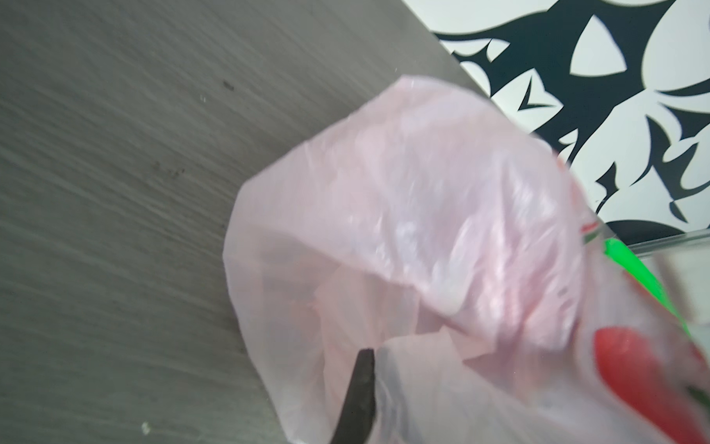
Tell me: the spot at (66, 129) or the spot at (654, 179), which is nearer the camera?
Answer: spot at (66, 129)
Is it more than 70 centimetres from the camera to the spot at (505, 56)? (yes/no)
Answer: No
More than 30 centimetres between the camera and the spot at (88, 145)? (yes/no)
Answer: No
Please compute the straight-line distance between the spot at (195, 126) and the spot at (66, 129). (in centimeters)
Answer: 6.0
